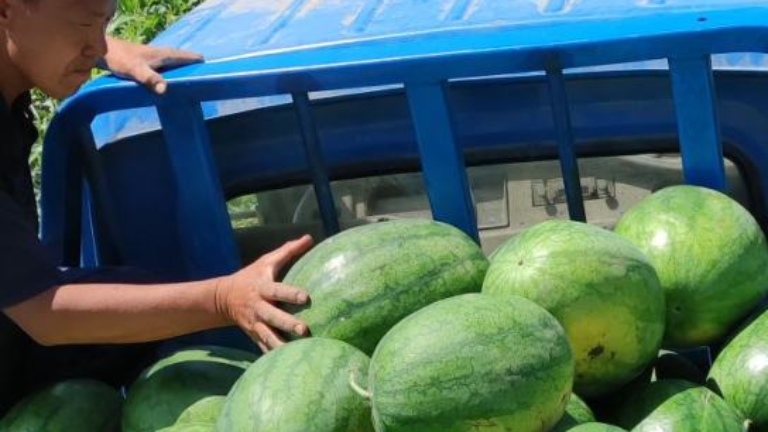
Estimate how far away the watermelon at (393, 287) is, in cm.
321.9
